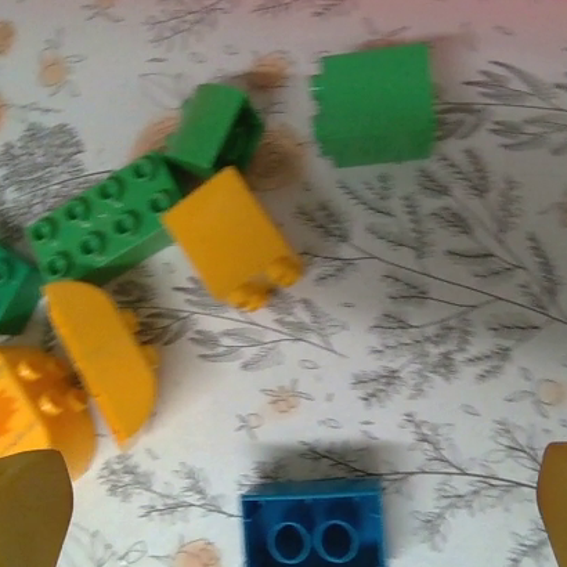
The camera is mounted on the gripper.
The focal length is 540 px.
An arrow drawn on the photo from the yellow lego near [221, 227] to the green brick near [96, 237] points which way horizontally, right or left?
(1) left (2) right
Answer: 1
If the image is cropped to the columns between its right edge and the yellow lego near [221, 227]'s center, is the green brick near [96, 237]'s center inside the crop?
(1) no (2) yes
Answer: 1
